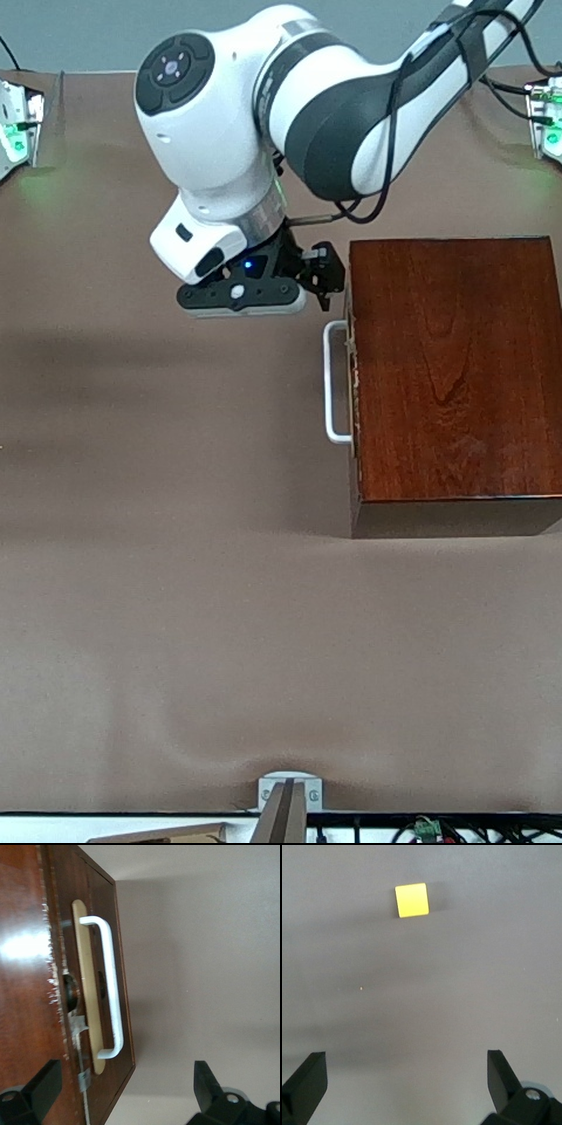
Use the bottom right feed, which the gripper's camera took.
how far forward must the claw go to be level with the block located at (411,900)
Options: 15 cm | 7 cm | 4 cm | 29 cm
29 cm
